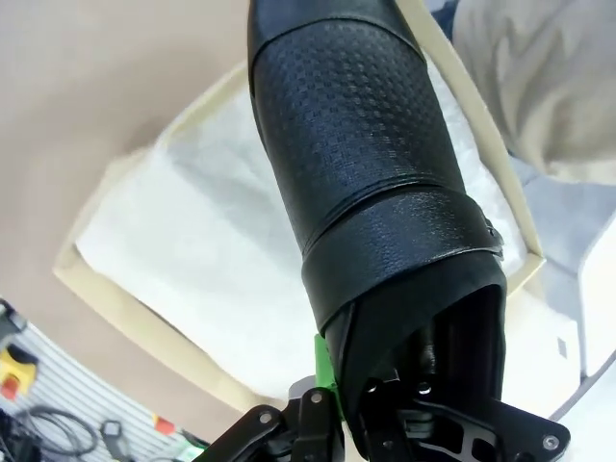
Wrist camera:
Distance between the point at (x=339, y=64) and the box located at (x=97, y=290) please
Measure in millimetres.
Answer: 352 mm.
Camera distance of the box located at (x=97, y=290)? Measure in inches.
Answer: 13.1 in.
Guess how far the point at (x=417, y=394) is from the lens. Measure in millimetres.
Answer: 94 mm.
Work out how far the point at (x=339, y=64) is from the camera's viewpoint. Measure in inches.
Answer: 4.2 in.
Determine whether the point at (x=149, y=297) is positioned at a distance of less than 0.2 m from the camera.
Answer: No.
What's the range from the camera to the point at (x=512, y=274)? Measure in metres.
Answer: 0.347 m.
